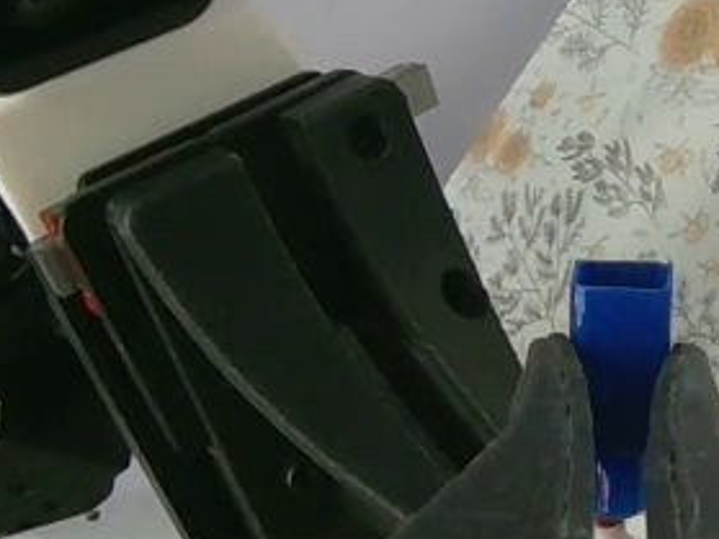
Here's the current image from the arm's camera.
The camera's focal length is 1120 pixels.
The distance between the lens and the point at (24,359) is 31.0 centimeters.
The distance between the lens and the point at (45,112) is 20.5 centimeters.
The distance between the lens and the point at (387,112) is 20.4 centimeters.
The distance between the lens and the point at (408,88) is 22.0 centimeters.
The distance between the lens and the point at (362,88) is 20.2 centimeters.
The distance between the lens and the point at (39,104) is 20.4 centimeters.
